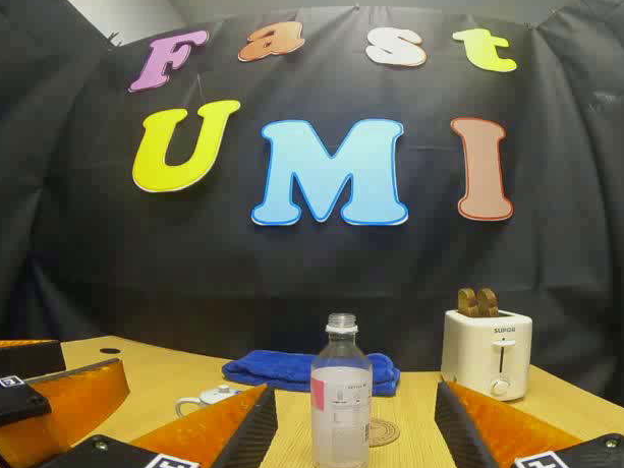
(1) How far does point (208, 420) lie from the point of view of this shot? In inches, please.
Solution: Relative to the camera, point (208, 420) sits at a depth of 4.0 in.
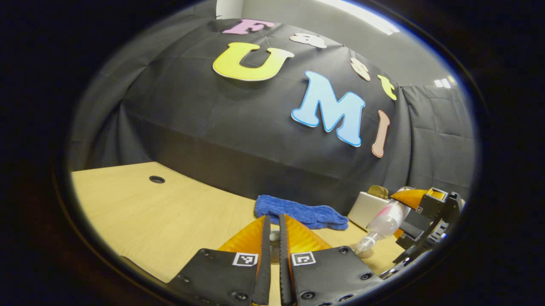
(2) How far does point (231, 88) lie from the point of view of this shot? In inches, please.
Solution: Relative to the camera, point (231, 88) sits at a depth of 18.9 in.
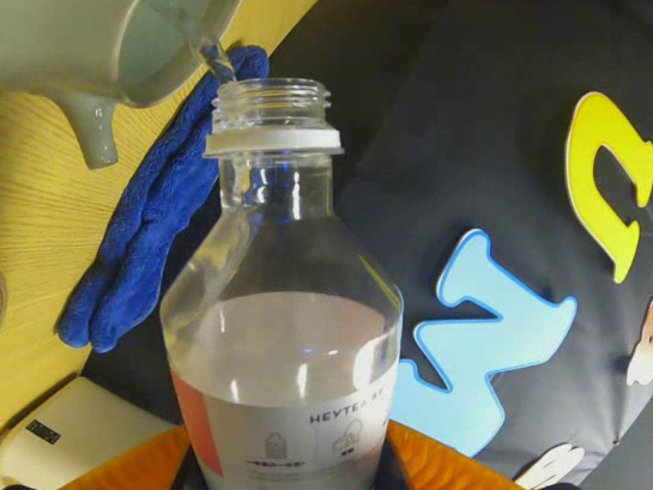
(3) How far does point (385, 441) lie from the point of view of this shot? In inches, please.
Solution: Relative to the camera, point (385, 441) sits at a depth of 4.6 in.
